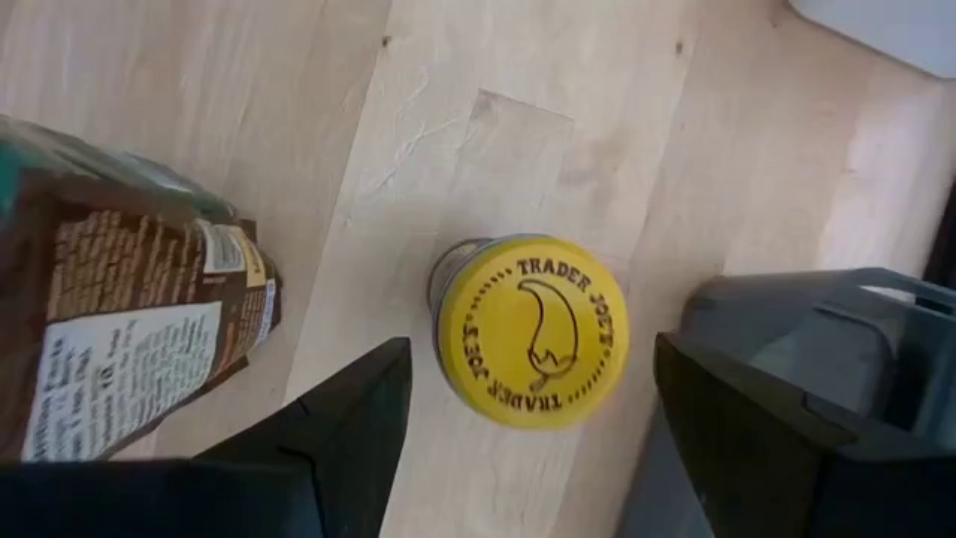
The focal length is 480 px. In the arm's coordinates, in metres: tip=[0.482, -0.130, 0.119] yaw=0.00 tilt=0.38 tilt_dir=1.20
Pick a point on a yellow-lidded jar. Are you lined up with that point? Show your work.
Yellow-lidded jar: at (532, 332)
Where the gripper would land: (518, 347)
Error right in the image ≈ 0.003 m
Error up in the image ≈ 0.003 m
Image right, in the arm's axes = (cos(yaw), sin(yaw)) = (cos(0.00), sin(0.00)) = (1.000, 0.000)
Image up, in the arm's axes = (-sin(yaw), cos(yaw)) = (0.000, 1.000)
Move = error right × image right + error up × image up = 0.003 × (1.000, 0.000) + 0.003 × (0.000, 1.000) = (0.003, 0.003) m
New position = tip + move = (0.482, -0.130) + (0.003, 0.003) = (0.485, -0.127) m
Length of the move = √(0.003² + 0.003²) = 0.004 m
Lined up (within 0.02 m)? 0.004 < 0.02, so yes
